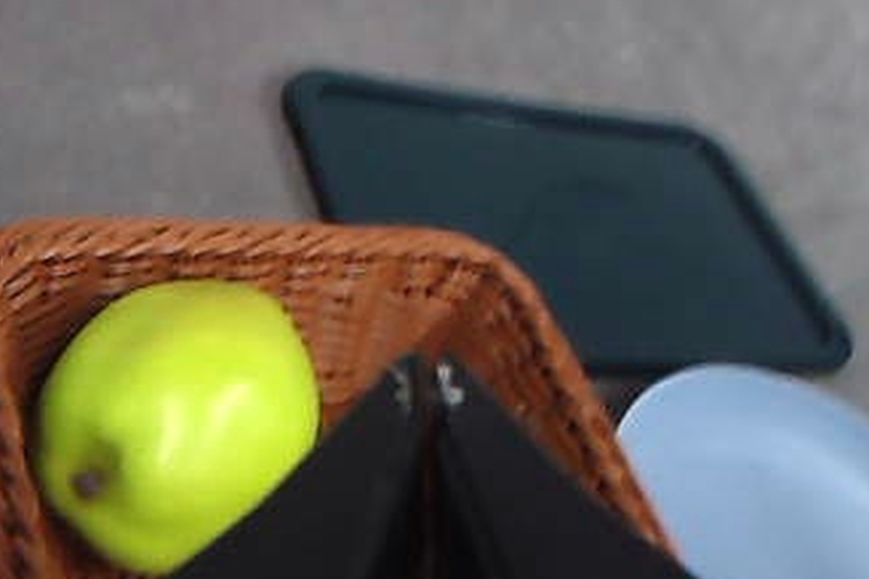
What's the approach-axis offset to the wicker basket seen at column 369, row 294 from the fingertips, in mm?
Approx. 249 millimeters.

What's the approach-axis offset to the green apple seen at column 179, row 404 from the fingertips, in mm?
Approx. 141 millimeters.

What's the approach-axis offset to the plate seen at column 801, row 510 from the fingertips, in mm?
Approx. 298 millimeters.

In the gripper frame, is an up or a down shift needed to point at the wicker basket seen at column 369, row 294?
It's down.

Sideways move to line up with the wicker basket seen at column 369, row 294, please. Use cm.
About 2.0 centimeters left.

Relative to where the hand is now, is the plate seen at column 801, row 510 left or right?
The answer is right.

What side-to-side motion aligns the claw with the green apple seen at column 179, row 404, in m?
I'd say 0.061 meters left.

